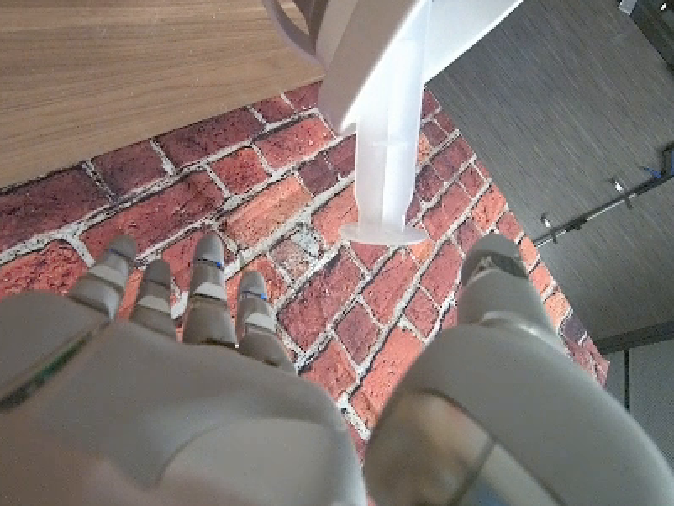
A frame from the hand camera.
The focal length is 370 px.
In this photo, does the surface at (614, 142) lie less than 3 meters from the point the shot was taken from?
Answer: Yep
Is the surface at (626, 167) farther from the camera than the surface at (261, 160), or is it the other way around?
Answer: The surface at (626, 167) sits farther back.
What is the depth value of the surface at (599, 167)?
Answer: The surface at (599, 167) sits about 1.82 meters away.
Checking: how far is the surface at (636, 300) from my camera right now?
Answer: Estimated at 1.97 meters.
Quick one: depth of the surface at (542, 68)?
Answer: The camera is 1.75 meters from the surface at (542, 68).
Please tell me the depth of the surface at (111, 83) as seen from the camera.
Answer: 0.33 meters.
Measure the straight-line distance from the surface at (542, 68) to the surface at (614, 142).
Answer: Around 0.41 meters, point to point.
